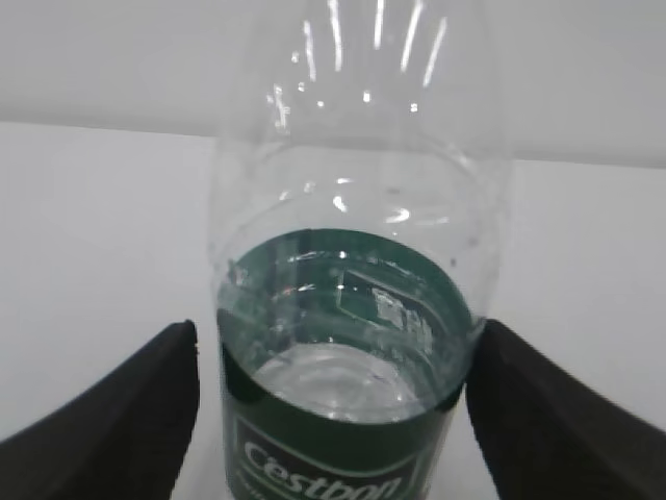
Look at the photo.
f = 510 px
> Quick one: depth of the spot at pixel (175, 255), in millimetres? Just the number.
257
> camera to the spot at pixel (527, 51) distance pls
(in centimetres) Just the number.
35.2
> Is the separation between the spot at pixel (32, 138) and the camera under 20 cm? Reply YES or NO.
NO
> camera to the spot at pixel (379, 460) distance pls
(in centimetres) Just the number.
10.1
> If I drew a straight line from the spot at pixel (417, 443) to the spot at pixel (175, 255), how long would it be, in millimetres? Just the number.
185
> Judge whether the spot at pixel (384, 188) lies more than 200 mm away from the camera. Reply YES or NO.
YES
